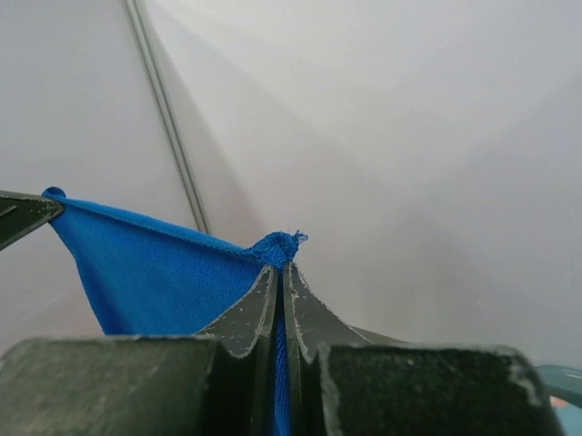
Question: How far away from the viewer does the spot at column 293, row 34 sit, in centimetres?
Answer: 68.3 cm

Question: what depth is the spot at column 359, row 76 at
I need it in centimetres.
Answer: 64.9 cm

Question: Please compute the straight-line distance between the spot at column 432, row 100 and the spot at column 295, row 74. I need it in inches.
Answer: 10.9 in

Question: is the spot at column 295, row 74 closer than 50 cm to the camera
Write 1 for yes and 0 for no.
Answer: 0

